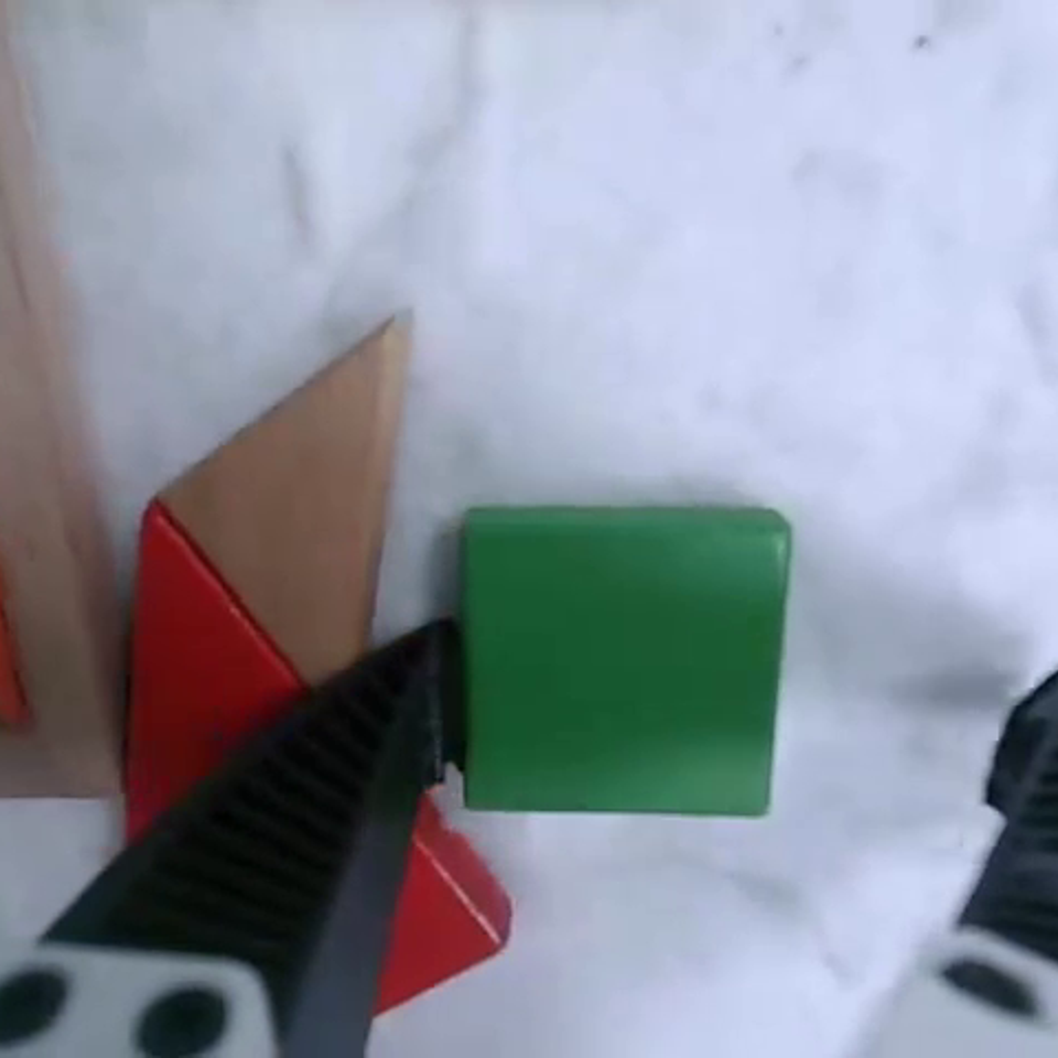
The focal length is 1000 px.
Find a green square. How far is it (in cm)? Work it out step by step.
Location: (618, 657)
Opposite edges: (463, 662), (781, 662)
Span in the image = 781 - 463 = 318 px
True span: about 3.3 cm
Distance from the camera = focal length * true span / span in the image = 1000 * 3.3 / 318 = 10.4 cm
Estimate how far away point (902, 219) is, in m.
0.101
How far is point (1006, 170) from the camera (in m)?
0.098
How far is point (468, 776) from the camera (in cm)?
11.2
